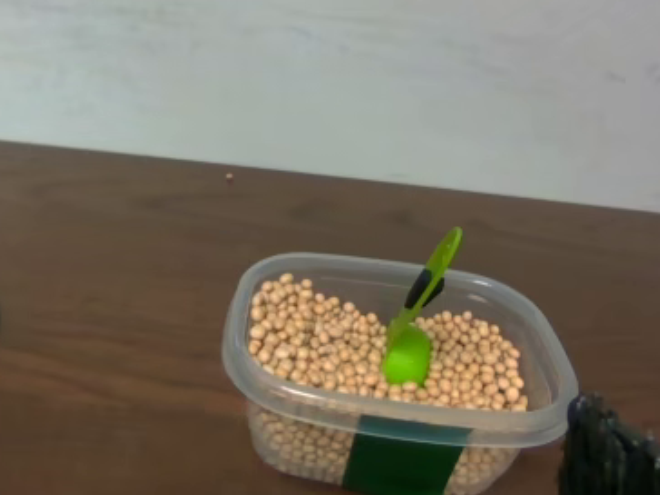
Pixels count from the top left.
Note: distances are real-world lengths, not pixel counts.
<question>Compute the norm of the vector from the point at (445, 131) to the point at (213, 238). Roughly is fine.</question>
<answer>26 cm</answer>
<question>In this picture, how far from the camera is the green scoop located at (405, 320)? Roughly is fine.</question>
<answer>28 cm</answer>
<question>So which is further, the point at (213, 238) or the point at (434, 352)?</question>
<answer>the point at (213, 238)</answer>
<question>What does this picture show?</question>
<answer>It shows a see-through container of small tan balls with a green spoon-like tool stuck in them, resting on dark wood.</answer>
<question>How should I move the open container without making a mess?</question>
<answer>Keep it level and move slowly.</answer>
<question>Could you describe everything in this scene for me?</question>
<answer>A clear plastic tub filled with small, round, beige beads or dried beans sits on a dark brown wooden surface, with a bright green scoop standing in it. There is a dark green patch on the front of the tub and a single bead lying loose on the wood farther back. A pale surface fills the background, and part of a dark object shows at the lower right edge.</answer>
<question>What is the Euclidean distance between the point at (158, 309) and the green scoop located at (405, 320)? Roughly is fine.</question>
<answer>18 cm</answer>
